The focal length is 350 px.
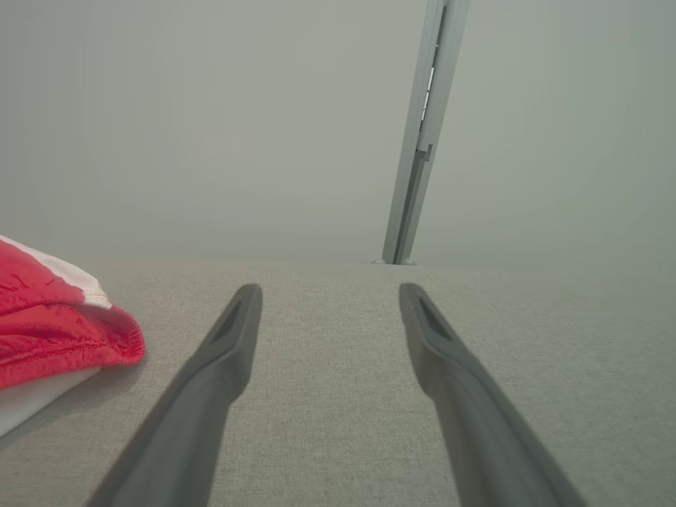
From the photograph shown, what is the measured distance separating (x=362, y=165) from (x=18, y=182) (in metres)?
0.640

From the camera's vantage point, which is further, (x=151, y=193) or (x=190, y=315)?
(x=151, y=193)

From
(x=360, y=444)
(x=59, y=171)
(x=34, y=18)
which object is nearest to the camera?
(x=360, y=444)

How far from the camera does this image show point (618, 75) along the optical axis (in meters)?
0.660

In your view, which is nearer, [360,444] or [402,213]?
[360,444]

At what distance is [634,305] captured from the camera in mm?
458

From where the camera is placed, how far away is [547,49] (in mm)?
633

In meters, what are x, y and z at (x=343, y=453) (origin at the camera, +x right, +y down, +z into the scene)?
(0.004, 0.124, 0.207)

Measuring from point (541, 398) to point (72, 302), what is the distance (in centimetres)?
35.5

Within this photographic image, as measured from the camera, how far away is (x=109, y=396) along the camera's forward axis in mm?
223

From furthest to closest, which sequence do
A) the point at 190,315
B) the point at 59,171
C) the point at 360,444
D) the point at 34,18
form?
the point at 59,171, the point at 34,18, the point at 190,315, the point at 360,444

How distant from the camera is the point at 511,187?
0.739m

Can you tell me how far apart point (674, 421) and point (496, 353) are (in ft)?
0.487

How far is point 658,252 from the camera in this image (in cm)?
84.6

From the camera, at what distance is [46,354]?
19.1cm

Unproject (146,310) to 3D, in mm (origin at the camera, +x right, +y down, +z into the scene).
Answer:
(-175, 53, 312)

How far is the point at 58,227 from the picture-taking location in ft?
2.144

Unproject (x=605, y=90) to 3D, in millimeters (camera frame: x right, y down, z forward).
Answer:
(535, -326, 671)

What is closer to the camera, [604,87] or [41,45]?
[41,45]

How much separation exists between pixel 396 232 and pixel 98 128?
597mm

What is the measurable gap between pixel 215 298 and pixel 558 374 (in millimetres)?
328

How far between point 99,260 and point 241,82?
0.380m

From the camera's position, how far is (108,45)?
0.547m
